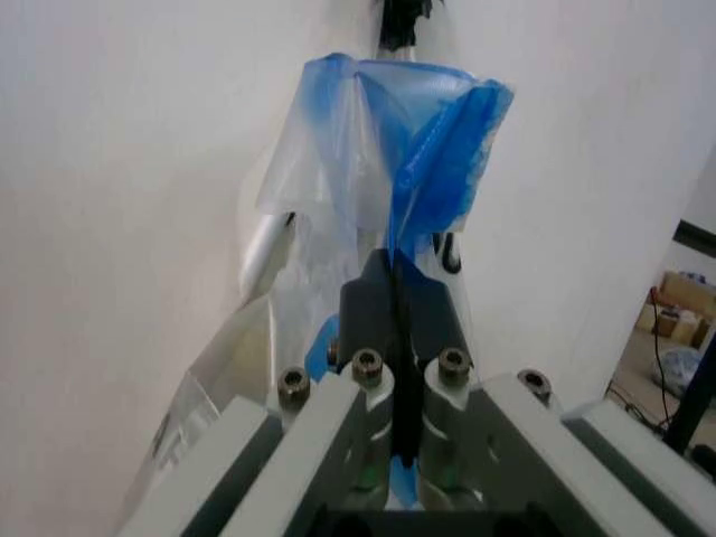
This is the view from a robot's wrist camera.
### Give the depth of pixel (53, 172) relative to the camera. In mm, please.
Pixel (53, 172) sits about 259 millimetres away.

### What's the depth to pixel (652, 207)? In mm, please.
Depth: 508 millimetres.

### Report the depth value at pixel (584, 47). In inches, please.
It's 15.4 inches away.

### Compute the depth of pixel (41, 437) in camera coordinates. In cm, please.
Looks like 30.6 centimetres.

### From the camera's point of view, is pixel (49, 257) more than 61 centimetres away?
No.

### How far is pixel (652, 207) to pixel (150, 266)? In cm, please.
Roughly 62.8 centimetres in a straight line.

